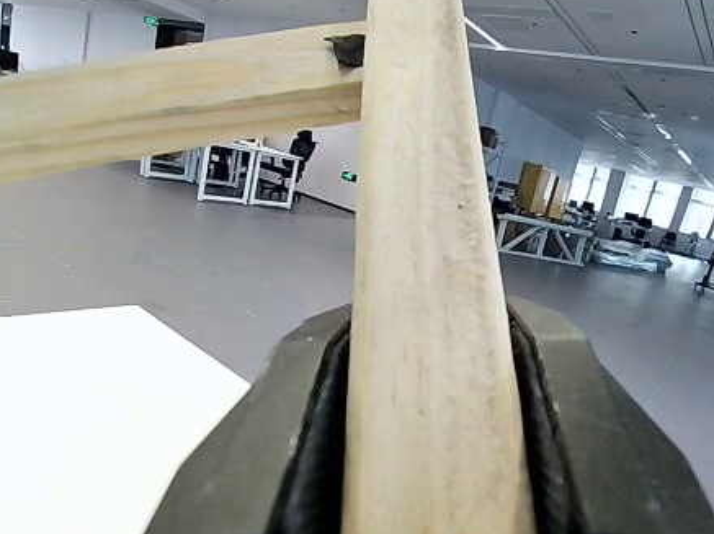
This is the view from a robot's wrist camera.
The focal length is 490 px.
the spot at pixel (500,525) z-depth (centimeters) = 5.7
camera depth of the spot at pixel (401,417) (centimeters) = 6.4
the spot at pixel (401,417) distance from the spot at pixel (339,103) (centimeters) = 9.1
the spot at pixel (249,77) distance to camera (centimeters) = 13.1
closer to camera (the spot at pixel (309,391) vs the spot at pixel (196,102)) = spot at pixel (309,391)
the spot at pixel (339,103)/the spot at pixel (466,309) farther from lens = spot at pixel (339,103)
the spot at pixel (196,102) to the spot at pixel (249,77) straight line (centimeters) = 1.5
